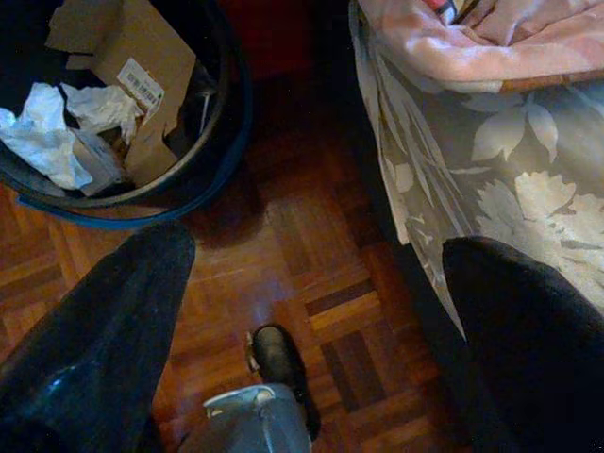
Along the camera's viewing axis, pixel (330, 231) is 66.6 cm out.
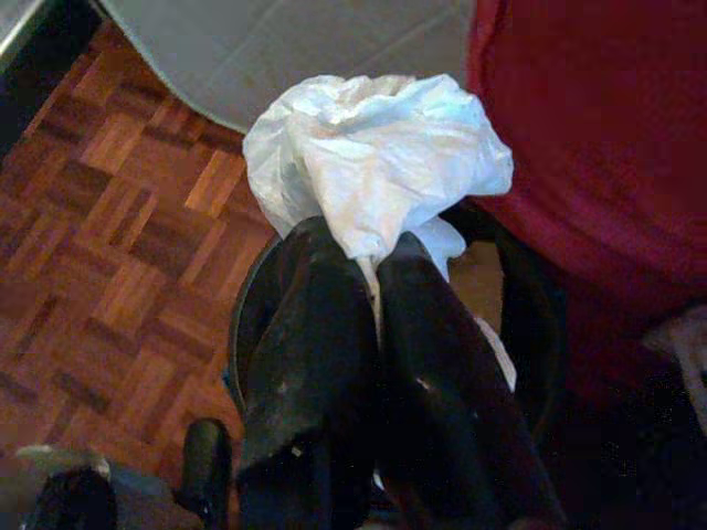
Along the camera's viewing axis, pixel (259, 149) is 11.1 cm out.
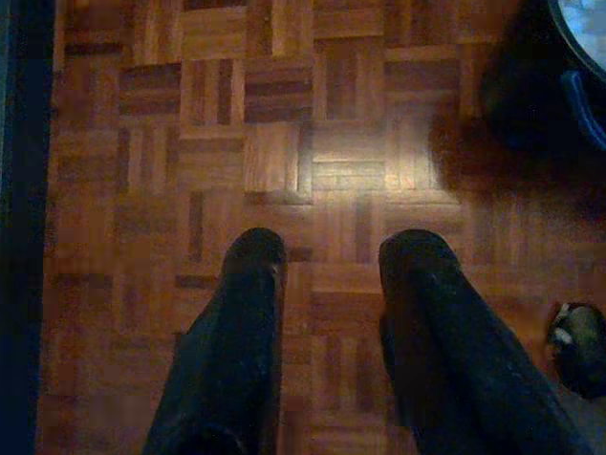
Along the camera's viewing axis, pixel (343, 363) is 63.1 cm out.
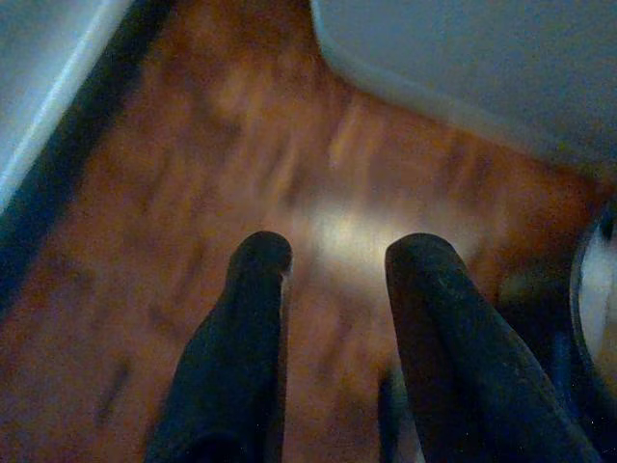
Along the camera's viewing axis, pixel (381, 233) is 66.0 cm out.
